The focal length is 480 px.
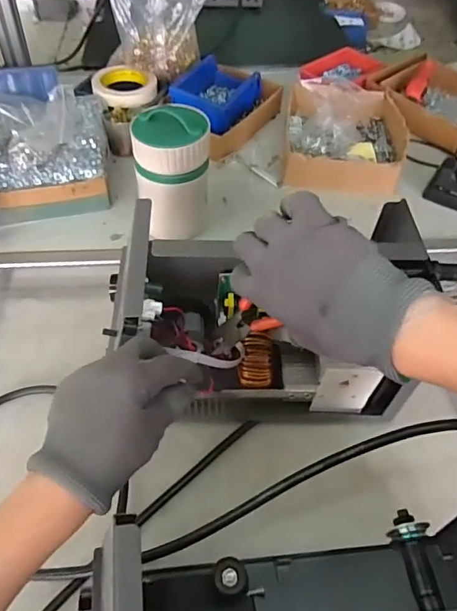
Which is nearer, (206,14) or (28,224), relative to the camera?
(28,224)

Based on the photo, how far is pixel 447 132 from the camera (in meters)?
0.797

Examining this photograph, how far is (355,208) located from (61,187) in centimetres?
43.8

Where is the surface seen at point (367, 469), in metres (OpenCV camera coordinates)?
(0.132, 0.156, 0.482)

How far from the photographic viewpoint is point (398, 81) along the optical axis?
36.02 inches

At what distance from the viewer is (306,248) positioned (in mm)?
318

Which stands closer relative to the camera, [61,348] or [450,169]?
[61,348]

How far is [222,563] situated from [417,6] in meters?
1.716

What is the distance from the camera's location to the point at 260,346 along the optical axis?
18.46 inches

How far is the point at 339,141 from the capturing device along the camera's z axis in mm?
761

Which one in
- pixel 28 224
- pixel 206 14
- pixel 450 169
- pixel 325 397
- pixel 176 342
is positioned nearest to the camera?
pixel 176 342

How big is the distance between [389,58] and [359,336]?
4.172 feet

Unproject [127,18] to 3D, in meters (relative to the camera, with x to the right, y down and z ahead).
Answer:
(-0.165, -0.467, 0.750)

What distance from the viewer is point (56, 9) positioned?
1.296m

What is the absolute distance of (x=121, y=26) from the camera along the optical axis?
0.760m

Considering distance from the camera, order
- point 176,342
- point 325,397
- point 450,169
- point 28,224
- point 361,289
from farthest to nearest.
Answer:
point 450,169 → point 28,224 → point 325,397 → point 176,342 → point 361,289

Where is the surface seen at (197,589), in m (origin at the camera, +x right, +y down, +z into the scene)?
(-0.021, 0.185, 0.328)

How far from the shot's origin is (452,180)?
730 millimetres

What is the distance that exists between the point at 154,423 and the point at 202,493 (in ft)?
0.541

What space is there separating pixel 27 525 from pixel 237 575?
0.432ft

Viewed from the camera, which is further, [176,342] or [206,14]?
[206,14]

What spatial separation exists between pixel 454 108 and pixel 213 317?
2.208 feet

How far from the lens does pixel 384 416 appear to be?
1.648ft
